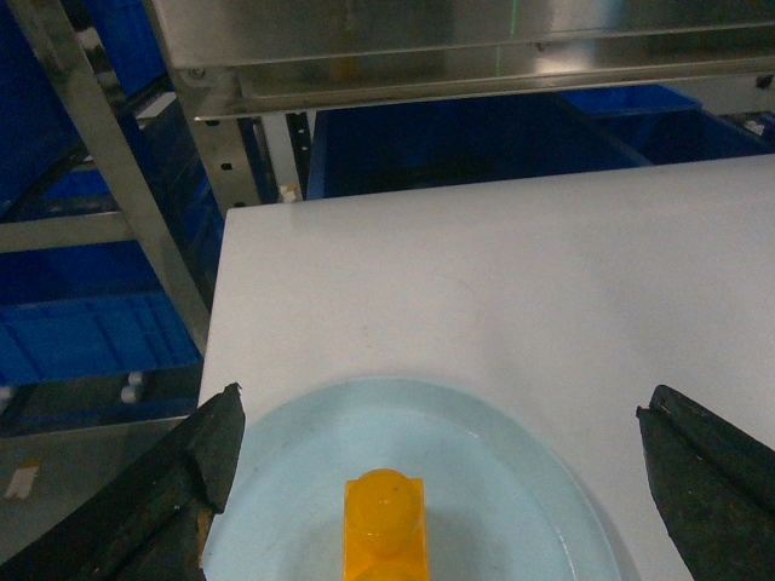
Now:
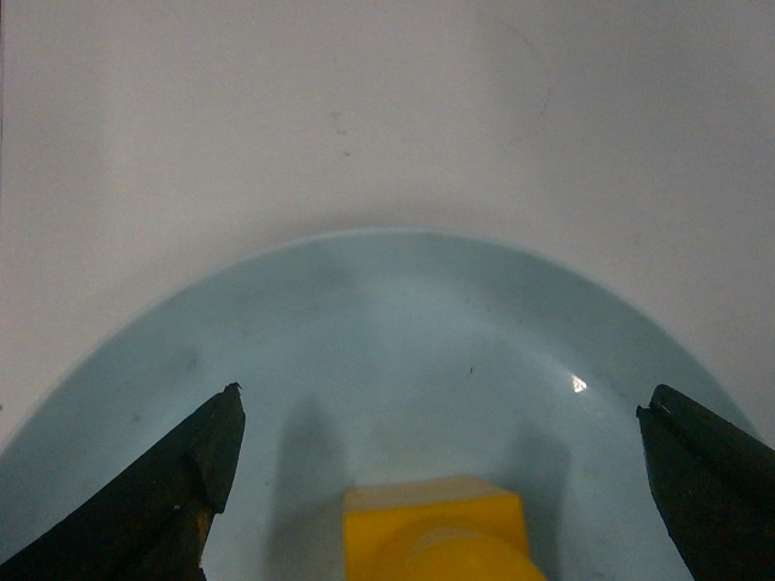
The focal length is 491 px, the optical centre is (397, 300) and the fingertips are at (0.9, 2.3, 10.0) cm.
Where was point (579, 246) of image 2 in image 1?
[494, 390]
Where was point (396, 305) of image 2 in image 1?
[383, 419]
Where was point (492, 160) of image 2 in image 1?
[447, 346]
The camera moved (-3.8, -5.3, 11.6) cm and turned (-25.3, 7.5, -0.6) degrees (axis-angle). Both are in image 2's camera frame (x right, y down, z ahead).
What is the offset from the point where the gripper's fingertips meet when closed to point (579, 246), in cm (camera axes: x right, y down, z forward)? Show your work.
Match in image 1: (494, 390)
Lens distortion: small
Corrected for the turn = (494, 390) rotated by (25.3, -7.5, 0.6) degrees = (429, 170)
Shift in x = 429 - 579 = -150 px
Pixels from centre = 429 - 397 = 32 px
Depth = (focal length * move right - pixels from centre * move ahead) / shift = (491 * (-3.8) - 32 * 11.6) / (-150) = (-1865.8 - 371.2) / (-150) = -2237 / (-150) = 14.9 cm
Right of the camera = (x - centre x) * depth / focal length = (579 - 397) * 14.9 / 491 = 5.5 cm
Down from the camera = (y - centre y) * depth / focal length = (246 - 300) * 14.9 / 491 = -1.6 cm
Offset = (right, down, depth) - fingertips = (5.5, -1.6, 14.9) - (0.9, 2.3, 10.0) = (4.6, -3.9, 4.9) cm
Would closing now pinch that exact spot? no
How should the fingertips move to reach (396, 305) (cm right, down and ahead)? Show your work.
Match in image 1: (383, 419)
Lens distortion: small
Corrected for the turn = (383, 419) rotated by (25.3, -7.5, 0.6) degrees = (317, 198)
Shift in y = 198 - 305 = -107 px
Pixels from centre = 198 - 300 = -102 px
Depth = (focal length * move down - pixels from centre * move ahead) / shift = (491 * (-5.3) - (-102) * 11.6) / (-107) = (-2602.3 - (-1183.2)) / (-107) = -1419.1 / (-107) = 13.3 cm
Right of the camera = (x - centre x) * depth / focal length = (396 - 397) * 13.3 / 491 = 0.0 cm
Down from the camera = (y - centre y) * depth / focal length = (305 - 300) * 13.3 / 491 = 0.1 cm
Offset = (right, down, depth) - fingertips = (0.0, 0.1, 13.3) - (0.9, 2.3, 10.0) = (-0.9, -2.2, 3.3) cm
Would closing now pinch that exact spot? no
